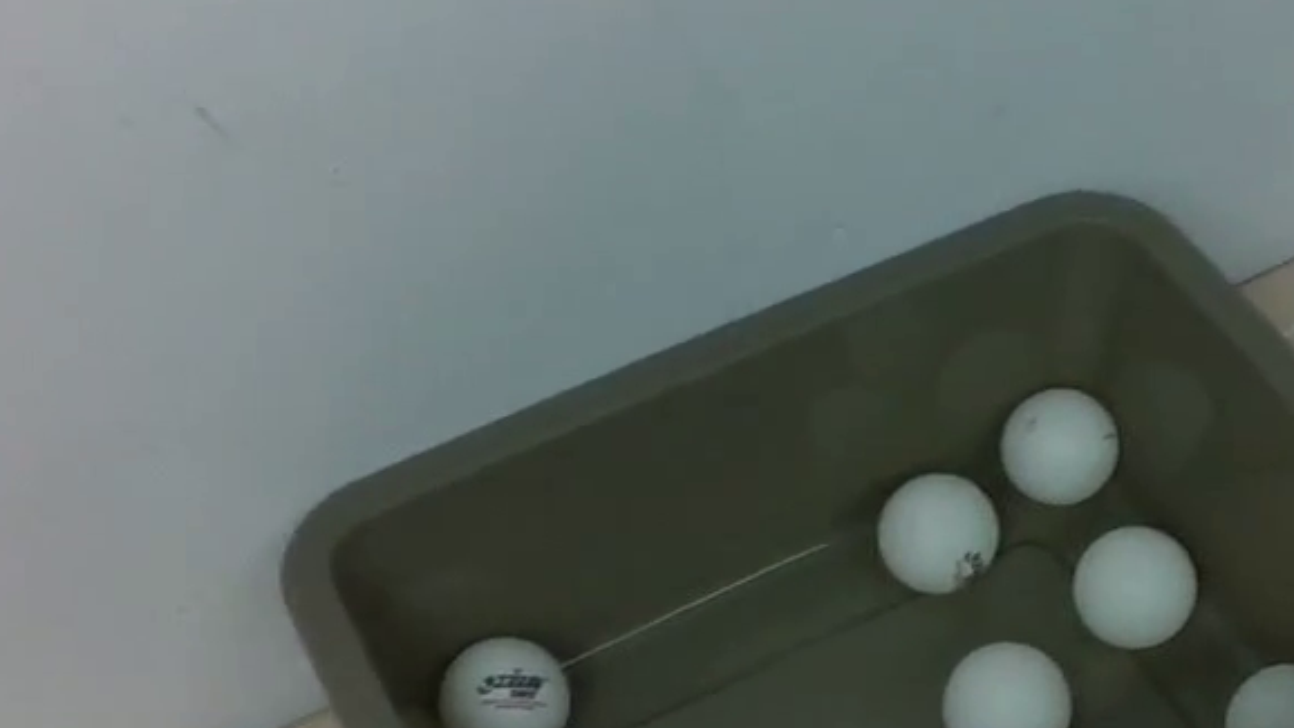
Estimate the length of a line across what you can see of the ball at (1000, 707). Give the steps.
True span ≈ 4.0 cm
Edge pixels: (943, 719), (1068, 694)
Span in the image = √((1068 − 943)² + (719 − 694)²) = 127 px
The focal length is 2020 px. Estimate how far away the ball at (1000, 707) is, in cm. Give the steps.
Distance from the camera = focal length × true span / span in the image = 2020 × 4.0 / 127 = 63.6 cm
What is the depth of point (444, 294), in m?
0.56
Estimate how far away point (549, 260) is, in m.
0.57
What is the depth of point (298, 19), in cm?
47.3
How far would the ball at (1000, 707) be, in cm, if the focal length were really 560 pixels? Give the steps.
Distance from the camera = focal length × true span / span in the image = 560 × 4.0 / 127 = 17.6 cm
